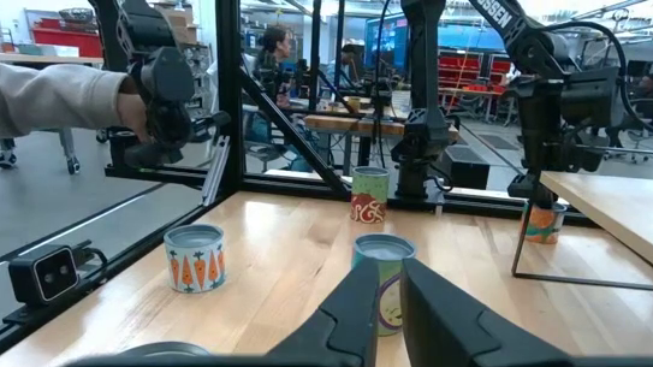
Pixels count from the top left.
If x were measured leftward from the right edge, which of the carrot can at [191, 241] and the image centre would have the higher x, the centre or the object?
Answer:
the object
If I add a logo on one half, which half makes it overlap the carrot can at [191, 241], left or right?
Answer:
left
